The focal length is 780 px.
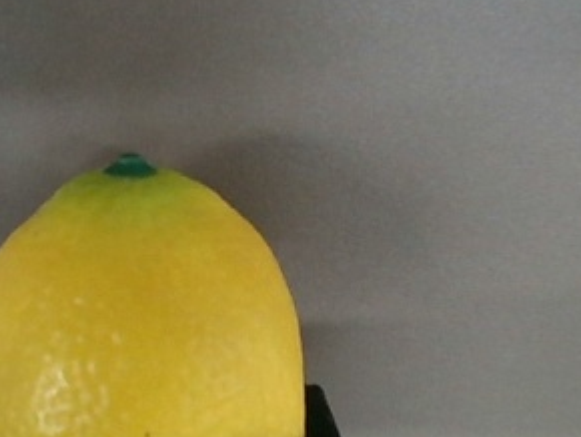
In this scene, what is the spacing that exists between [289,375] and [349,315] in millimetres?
38

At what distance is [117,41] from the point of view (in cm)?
14.5

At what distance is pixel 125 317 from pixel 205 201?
0.03 meters

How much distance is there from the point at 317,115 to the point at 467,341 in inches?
2.38

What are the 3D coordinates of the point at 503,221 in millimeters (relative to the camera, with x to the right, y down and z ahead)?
(43, 0, 166)

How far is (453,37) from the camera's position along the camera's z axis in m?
0.15

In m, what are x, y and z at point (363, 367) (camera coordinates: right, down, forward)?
(0.015, 0.032, 0.175)

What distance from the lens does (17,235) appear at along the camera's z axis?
13.4 centimetres

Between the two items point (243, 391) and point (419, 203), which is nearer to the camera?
point (243, 391)

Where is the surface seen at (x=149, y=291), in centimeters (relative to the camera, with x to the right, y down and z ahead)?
(-2.2, 1.1, 12.3)

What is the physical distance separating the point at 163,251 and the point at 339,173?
0.05 m

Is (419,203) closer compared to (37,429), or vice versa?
(37,429)

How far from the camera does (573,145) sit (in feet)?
0.53

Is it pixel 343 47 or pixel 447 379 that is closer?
pixel 343 47

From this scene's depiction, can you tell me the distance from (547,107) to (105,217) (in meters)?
0.09

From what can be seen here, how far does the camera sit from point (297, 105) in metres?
0.15

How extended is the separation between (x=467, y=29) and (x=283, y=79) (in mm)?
37

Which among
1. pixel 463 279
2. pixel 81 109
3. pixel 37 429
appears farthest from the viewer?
pixel 463 279

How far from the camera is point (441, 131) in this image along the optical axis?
15.8 cm

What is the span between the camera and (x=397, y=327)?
0.17 m

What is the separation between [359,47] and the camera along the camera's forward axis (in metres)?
0.15

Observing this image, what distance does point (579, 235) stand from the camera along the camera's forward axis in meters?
0.17

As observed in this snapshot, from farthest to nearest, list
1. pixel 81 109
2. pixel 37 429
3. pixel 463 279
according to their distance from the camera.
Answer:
pixel 463 279, pixel 81 109, pixel 37 429
